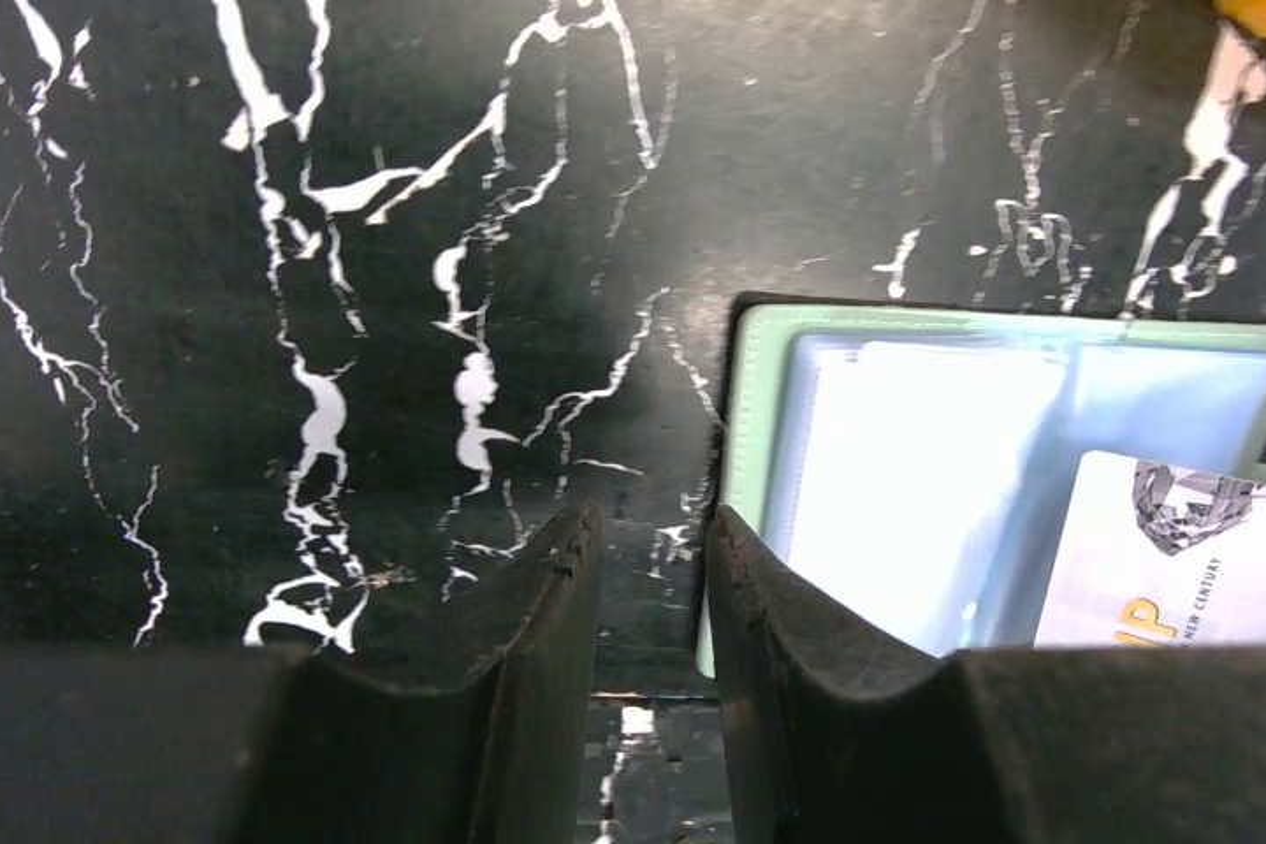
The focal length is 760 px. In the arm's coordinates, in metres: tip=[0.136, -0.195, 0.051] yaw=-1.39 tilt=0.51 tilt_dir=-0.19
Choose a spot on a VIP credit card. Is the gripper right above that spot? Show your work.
VIP credit card: pixel (1200, 561)
Where the gripper would land: (620, 443)
Gap right in the picture: about 0.130 m
Gap up in the picture: about -0.023 m
Picture right, in the arm's axes = (cos(yaw), sin(yaw)) = (cos(-1.39), sin(-1.39)) = (0.180, -0.984)
Picture up, in the arm's axes = (-sin(yaw), cos(yaw)) = (0.984, 0.180)
Move = gap right * picture right + gap up * picture up = 0.130 * (0.180, -0.984) + (-0.023) * (0.984, 0.180) = (0.001, -0.132) m
Target = tip + move = (0.136, -0.195) + (0.001, -0.132) = (0.137, -0.327) m
Distance to move = sqrt(0.001^2 + (-0.132)^2) = 0.132 m
Lined up (within 0.02 m)? 0.132 >= 0.02, so no
